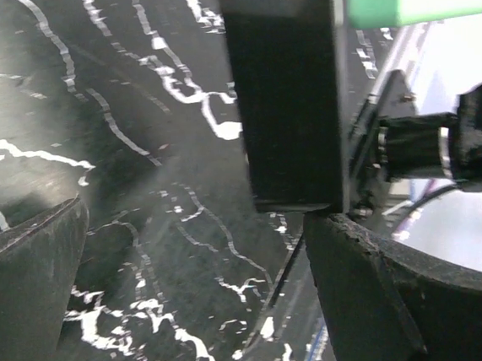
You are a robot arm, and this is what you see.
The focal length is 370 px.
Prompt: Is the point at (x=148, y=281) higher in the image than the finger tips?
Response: No.

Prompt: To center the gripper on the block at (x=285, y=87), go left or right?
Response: Right.

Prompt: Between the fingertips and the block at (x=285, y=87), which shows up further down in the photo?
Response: The fingertips.

